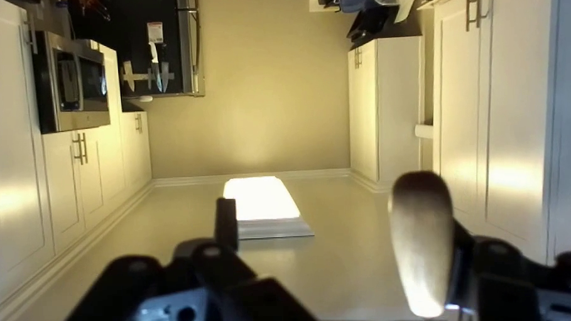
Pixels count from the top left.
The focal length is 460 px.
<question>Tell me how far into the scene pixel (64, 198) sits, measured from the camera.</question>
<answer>About 196.5 centimeters.</answer>
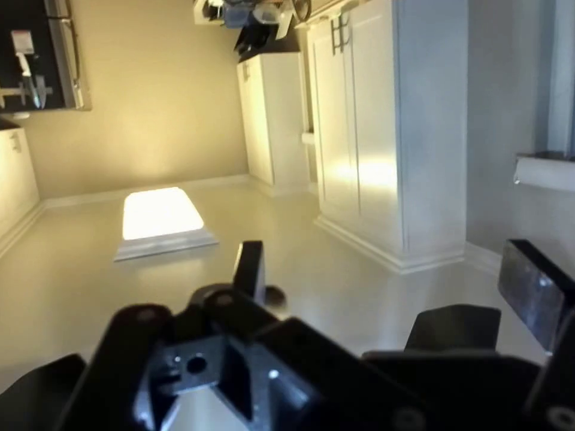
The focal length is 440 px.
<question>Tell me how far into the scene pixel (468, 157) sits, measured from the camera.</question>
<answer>About 196.2 centimeters.</answer>
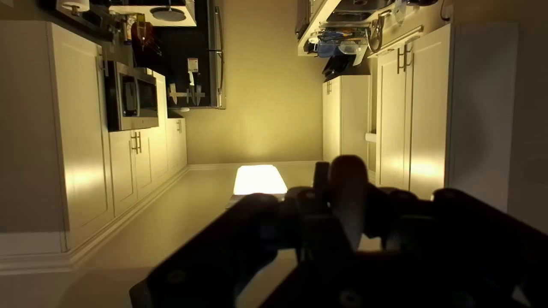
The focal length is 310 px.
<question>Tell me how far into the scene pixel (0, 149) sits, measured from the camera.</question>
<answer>About 132.7 centimeters.</answer>
